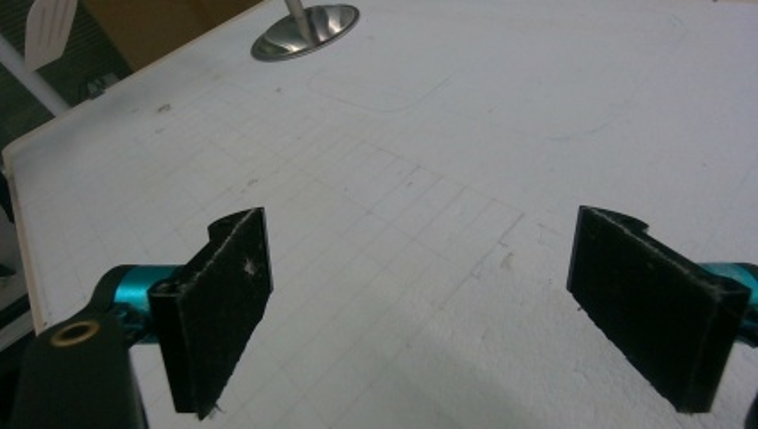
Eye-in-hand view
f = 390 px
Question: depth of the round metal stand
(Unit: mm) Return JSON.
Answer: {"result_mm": 473}

